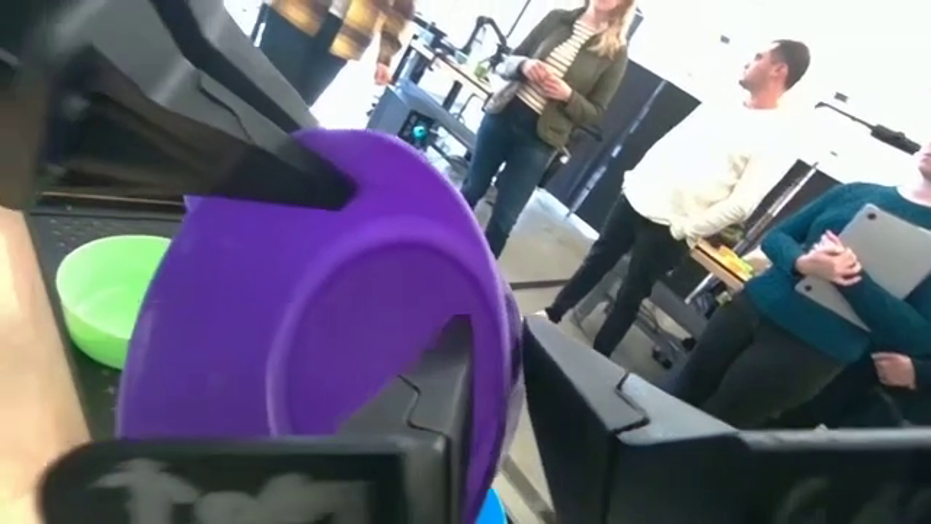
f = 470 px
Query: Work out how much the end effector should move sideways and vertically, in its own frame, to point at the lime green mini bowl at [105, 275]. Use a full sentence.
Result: The alignment correction needed for the lime green mini bowl at [105, 275] in the end effector's frame is 28.9 centimetres to the left and 8.4 centimetres down.
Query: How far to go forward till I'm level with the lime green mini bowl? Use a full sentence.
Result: Only counting the approach direction, the lime green mini bowl is forward of the fingertip plane by 23.8 centimetres.
